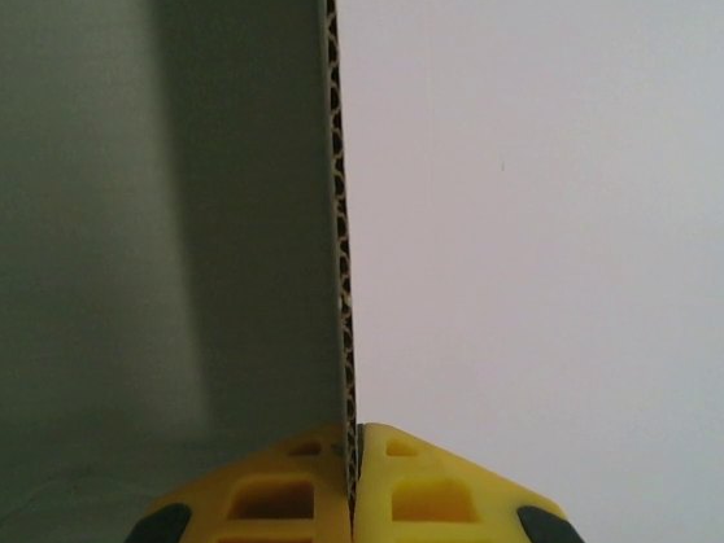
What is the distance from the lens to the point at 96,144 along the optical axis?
0.312 ft

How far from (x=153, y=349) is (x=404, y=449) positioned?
5.7cm

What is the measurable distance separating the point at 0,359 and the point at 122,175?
0.155ft

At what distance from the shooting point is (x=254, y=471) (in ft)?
0.24

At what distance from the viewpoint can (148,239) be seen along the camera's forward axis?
99mm

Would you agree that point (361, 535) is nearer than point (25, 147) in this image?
Yes

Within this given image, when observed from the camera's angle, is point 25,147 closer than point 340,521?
No

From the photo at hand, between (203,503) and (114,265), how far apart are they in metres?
0.06

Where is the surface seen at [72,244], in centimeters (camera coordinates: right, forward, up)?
(-5.8, 9.9, 0.5)

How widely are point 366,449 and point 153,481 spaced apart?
0.194ft

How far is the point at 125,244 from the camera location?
0.10 m

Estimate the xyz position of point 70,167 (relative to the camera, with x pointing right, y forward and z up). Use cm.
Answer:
(-5.6, 9.6, 2.0)

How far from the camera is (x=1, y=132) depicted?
0.309 feet

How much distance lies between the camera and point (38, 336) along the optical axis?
0.10 m

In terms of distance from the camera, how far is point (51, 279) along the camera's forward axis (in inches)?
3.95

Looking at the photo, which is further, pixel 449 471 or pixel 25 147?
pixel 25 147

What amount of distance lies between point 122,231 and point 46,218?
0.59 inches

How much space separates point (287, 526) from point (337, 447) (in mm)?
21

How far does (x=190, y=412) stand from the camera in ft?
0.35

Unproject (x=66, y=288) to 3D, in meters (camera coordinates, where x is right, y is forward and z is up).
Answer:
(-0.060, 0.101, -0.003)

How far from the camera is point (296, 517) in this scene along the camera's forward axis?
70 mm
